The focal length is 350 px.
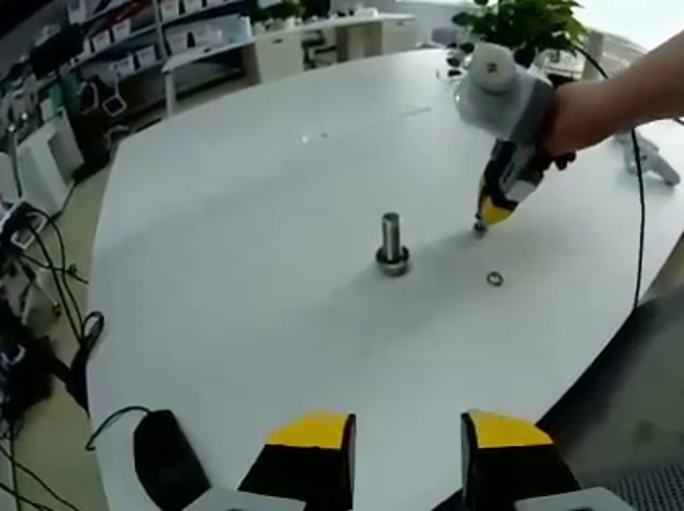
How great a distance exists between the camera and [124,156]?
2.680 feet

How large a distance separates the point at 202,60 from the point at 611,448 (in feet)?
18.74

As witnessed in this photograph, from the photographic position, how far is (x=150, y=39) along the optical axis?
397.3 cm

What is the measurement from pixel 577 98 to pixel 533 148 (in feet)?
0.21

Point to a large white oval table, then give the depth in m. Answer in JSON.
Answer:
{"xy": [267, 210], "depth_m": 0.494}

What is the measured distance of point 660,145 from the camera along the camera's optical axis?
1.857 feet

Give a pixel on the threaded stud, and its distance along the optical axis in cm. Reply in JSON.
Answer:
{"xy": [392, 239], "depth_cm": 34.6}

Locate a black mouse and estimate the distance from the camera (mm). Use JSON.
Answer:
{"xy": [168, 458], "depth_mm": 238}

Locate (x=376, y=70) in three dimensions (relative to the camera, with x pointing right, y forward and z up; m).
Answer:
(0.092, 1.019, 0.612)

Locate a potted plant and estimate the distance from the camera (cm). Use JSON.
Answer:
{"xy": [520, 18], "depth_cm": 71.4}

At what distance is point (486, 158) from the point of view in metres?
0.53

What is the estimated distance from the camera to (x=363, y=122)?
2.249 feet

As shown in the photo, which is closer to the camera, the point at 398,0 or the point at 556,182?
the point at 556,182

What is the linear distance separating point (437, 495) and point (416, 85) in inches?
37.00

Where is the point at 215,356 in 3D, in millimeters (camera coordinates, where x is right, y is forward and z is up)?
(-133, 328, -101)

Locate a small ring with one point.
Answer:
[496,278]

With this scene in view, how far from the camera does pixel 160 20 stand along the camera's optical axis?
12.566ft

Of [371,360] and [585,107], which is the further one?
[371,360]

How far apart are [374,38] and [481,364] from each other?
3601 millimetres

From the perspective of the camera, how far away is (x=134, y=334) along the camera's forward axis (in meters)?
0.36

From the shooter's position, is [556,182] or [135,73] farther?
[135,73]

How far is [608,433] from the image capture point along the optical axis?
0.20 metres
